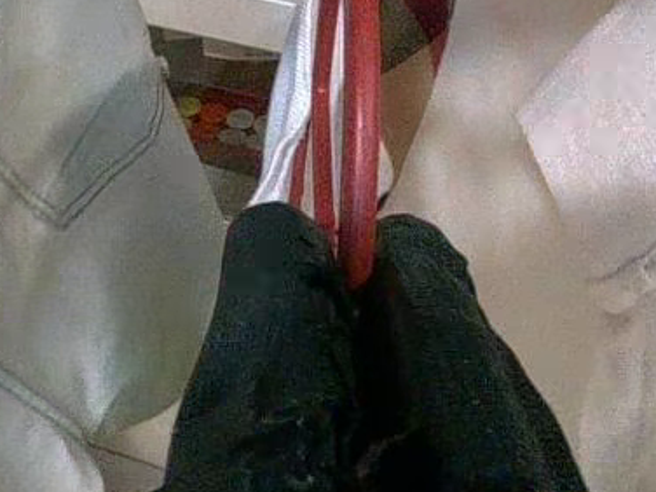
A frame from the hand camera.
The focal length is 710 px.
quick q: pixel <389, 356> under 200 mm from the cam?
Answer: Yep
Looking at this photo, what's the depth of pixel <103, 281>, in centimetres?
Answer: 38.1 cm
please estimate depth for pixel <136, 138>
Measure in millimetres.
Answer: 386 mm
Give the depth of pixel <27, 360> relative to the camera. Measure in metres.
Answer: 0.333 m
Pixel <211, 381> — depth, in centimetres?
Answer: 6.6 cm
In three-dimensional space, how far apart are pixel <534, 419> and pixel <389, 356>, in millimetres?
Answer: 14 mm
